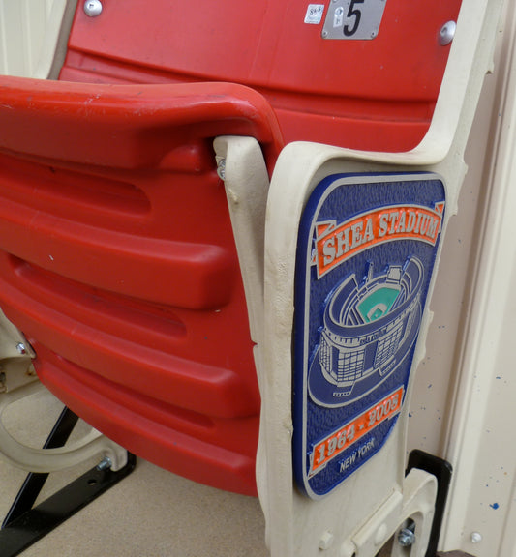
Tell me how far into the scene the blue medallion sits, measured from the camera. Use cm. Number only. 71.2
Which is farther from the spot the photo was taken from, pixel (292,234) or pixel (83,268)? pixel (83,268)
How far does pixel (75,313) lie from the point of view of this shot, in cm? Number only. 85.4
